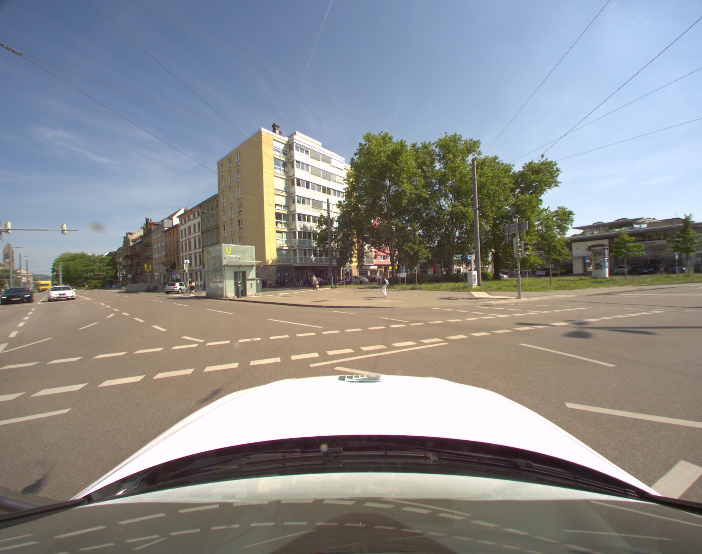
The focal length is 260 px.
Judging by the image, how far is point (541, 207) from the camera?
36.2 meters

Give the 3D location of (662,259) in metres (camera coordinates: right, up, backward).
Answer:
(56.83, 2.97, -48.78)

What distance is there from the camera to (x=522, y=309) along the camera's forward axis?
33.8 ft

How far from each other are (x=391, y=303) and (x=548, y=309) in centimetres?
658

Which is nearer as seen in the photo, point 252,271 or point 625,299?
point 625,299

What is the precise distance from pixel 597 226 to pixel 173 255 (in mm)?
97605

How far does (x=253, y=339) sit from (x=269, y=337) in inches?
15.5

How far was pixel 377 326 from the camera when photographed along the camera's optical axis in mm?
7581

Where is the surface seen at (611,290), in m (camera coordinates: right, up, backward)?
(16.44, -0.94, -16.91)

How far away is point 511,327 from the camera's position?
6.99m

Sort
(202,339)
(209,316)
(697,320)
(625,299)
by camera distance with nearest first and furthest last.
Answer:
(202,339), (697,320), (209,316), (625,299)

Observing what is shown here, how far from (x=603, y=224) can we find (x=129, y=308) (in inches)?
2990

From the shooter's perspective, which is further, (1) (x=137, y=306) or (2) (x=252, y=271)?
(2) (x=252, y=271)

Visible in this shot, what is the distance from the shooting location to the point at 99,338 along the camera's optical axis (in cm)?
713

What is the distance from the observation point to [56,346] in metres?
6.38

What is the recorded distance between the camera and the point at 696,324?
6.42m

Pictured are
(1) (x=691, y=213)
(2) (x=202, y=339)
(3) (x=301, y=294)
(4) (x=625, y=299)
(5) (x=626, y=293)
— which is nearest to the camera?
(2) (x=202, y=339)

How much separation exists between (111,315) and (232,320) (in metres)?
6.96

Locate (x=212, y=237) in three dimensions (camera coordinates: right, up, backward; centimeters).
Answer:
(-2757, 731, -5050)

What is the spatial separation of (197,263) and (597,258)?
66.6 meters

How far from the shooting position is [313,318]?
933 cm

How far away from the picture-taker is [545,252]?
23031mm

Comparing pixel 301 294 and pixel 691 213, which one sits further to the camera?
pixel 691 213
